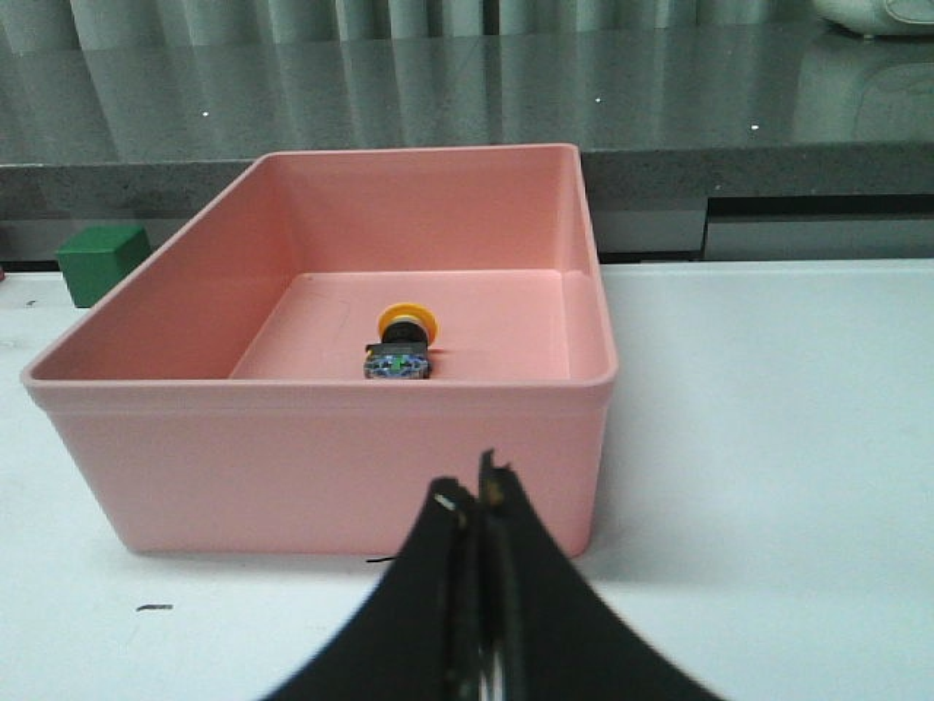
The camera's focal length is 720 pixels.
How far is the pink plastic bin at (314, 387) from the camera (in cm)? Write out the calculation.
Physical size: about 23.9 cm
Edge pixels: (51, 347), (616, 350)
Size in pixels = sqrt((616 - 51)^2 + (350 - 347)^2) = 565 px
Depth = focal length * physical size / size in pixels = 720 * 23.9 / 565 = 30.5 cm
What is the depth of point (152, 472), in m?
0.309
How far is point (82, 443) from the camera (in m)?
0.303
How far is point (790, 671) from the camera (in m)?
0.276
